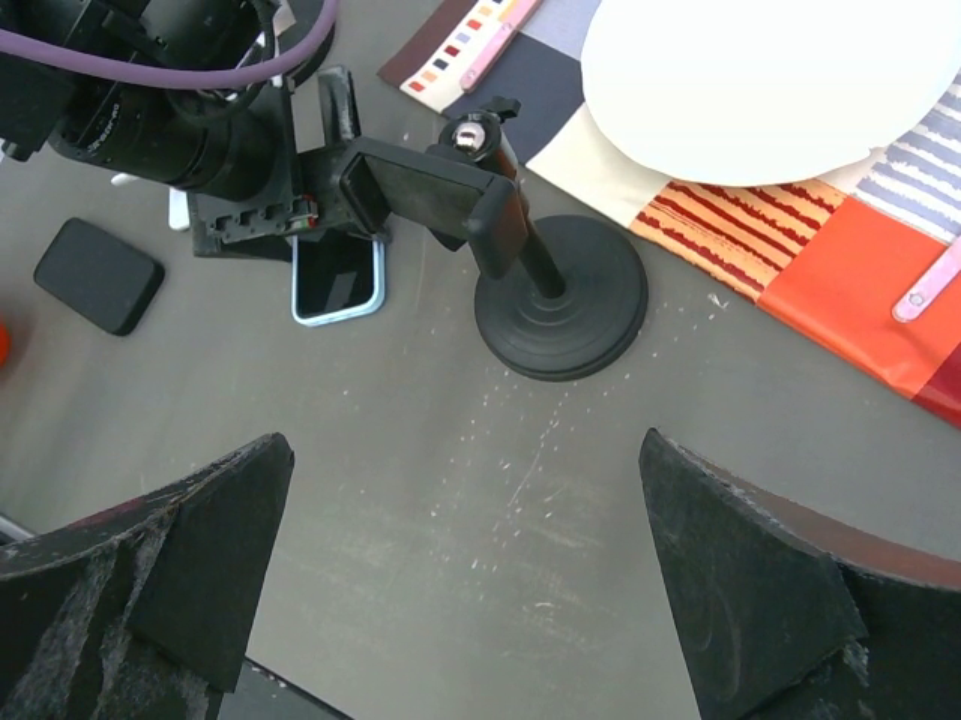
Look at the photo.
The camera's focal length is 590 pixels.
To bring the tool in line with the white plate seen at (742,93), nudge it right.
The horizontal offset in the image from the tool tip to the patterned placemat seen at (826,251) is 20.4 centimeters right.
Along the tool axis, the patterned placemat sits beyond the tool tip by 18.6 centimeters.
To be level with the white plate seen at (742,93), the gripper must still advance 28.1 centimeters.
